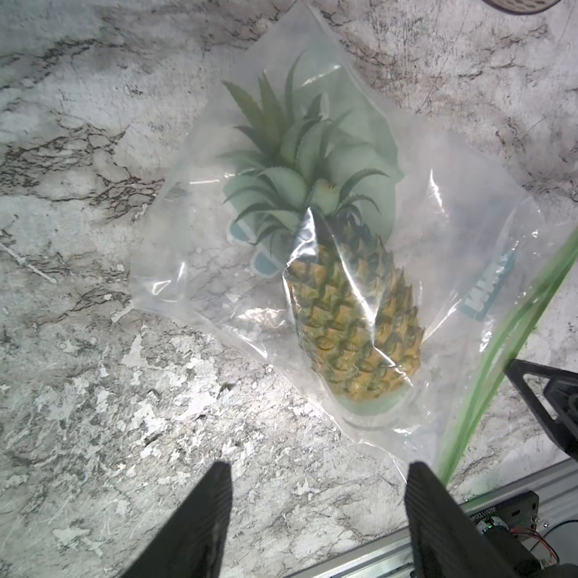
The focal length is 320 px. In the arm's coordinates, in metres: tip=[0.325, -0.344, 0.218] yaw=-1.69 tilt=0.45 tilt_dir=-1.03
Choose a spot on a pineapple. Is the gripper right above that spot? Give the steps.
Pineapple: at (356, 334)
Spot straight below the gripper: (227, 310)
Error right in the image ≈ 0.079 m
Error up in the image ≈ -0.005 m
Image right, in the arm's axes = (cos(yaw), sin(yaw)) = (cos(-1.69), sin(-1.69)) = (-0.119, -0.993)
Image up, in the arm's axes = (-sin(yaw), cos(yaw)) = (0.993, -0.119)
Move = error right × image right + error up × image up = 0.079 × (-0.119, -0.993) + (-0.005) × (0.993, -0.119) = (-0.014, -0.078) m
Target = tip + move = (0.325, -0.344) + (-0.014, -0.078) = (0.311, -0.422) m
Distance to move = √((-0.014)² + (-0.078)²) = 0.079 m
Lined up (within 0.02 m)? 0.079 ≥ 0.02, so no
